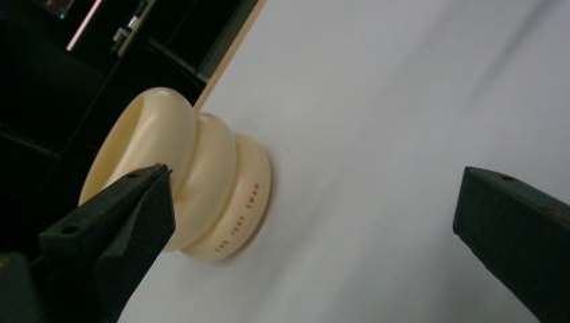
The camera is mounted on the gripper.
Estimate the distance from the camera to the surface at <494, 94>. -> 0.131 m
What's the camera's distance to the surface at <375, 80>? -> 0.187 m
Distance of the surface at <105, 72> from the lens? -> 1.314 m
